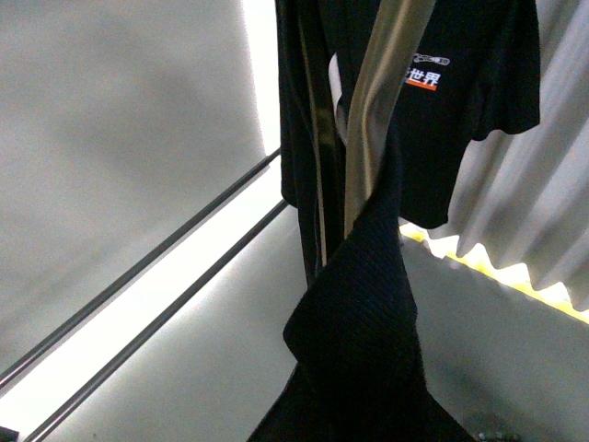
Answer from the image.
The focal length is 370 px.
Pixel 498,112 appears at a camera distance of 29.3 in.
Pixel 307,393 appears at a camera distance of 2.5 in.
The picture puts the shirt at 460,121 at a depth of 29.7 in.
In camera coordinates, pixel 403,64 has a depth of 2.8 in.
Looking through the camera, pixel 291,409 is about 2.4 in away.
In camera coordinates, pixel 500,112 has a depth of 29.4 in.
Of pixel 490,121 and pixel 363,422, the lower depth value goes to pixel 363,422.
